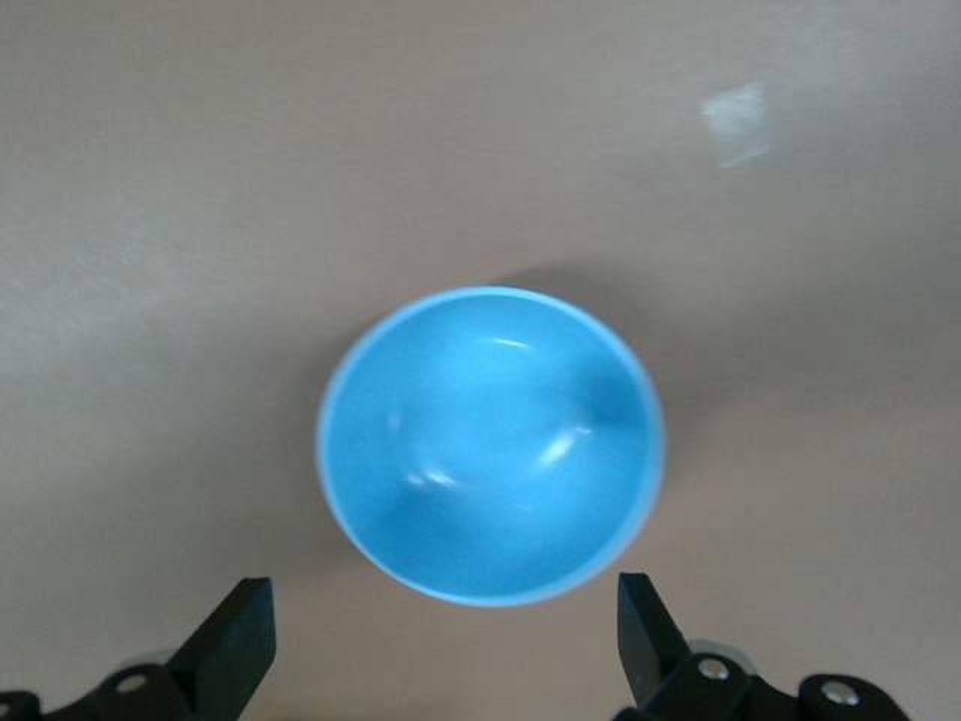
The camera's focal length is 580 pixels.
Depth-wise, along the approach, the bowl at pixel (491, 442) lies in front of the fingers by 0.111 metres.
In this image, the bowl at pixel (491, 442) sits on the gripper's right.
